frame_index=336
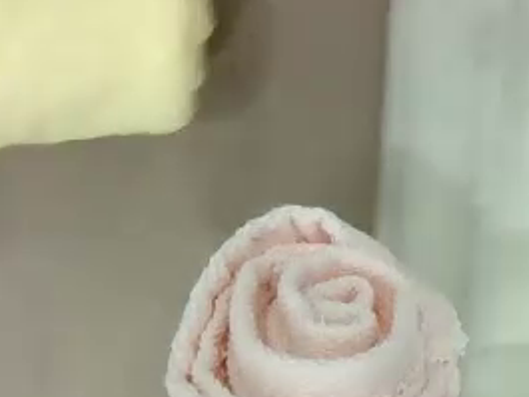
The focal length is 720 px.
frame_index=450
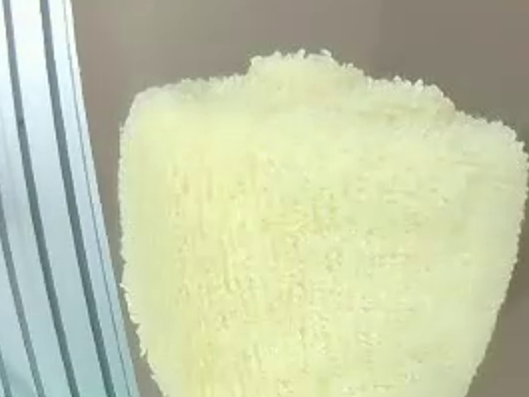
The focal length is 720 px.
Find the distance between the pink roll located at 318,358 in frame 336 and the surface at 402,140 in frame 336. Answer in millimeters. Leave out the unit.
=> 230
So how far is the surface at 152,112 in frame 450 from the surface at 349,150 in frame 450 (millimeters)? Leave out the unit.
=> 33
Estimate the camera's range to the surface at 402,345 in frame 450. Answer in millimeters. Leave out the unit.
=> 111
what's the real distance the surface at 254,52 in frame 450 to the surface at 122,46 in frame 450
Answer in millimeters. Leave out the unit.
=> 61
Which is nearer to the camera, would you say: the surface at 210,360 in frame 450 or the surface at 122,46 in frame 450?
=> surface at 210,360 in frame 450
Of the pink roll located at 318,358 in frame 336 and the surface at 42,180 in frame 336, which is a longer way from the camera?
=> surface at 42,180 in frame 336
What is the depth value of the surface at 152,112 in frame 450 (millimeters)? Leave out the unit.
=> 117
